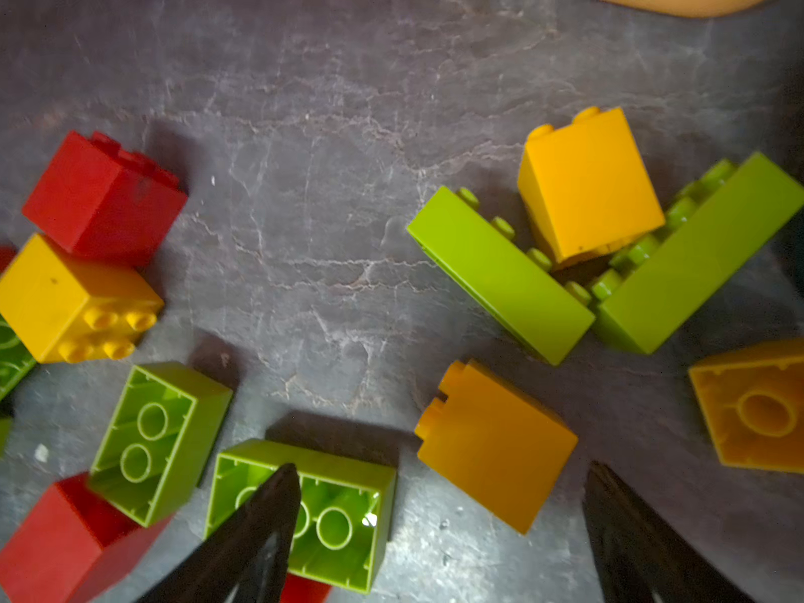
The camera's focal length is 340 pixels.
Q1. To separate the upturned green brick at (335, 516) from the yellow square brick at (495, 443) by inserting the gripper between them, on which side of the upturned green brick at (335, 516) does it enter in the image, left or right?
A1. Right.

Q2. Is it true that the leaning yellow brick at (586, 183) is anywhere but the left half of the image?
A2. Yes.

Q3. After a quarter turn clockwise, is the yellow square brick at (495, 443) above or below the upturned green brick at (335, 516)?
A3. Below.

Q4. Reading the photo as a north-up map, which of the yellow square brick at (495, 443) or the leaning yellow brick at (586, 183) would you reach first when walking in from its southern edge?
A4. The yellow square brick.

